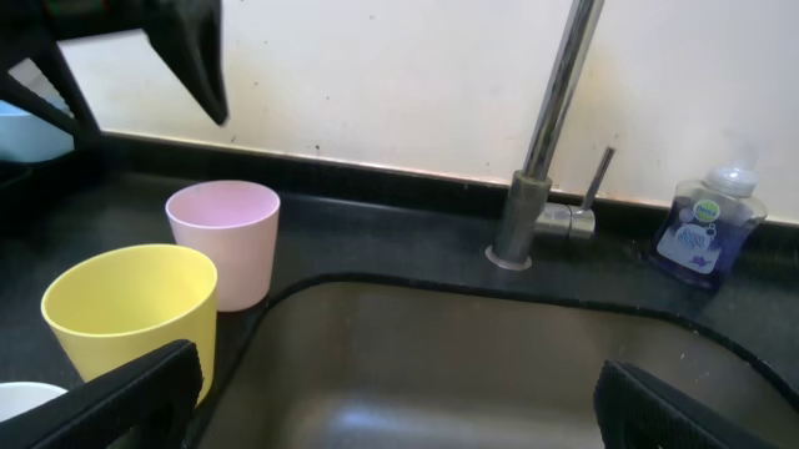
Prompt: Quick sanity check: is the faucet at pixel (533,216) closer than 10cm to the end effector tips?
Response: nope

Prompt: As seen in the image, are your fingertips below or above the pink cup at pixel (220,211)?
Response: The fingertips appear below the pink cup at pixel (220,211) in the image.

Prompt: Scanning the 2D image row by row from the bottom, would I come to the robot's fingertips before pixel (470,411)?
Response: Nope.

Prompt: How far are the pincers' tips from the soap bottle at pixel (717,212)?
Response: 389mm from the fingertips.

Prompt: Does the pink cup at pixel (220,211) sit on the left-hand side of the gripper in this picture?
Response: yep

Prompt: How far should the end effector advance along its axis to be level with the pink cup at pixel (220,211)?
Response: About 182mm along the axis.

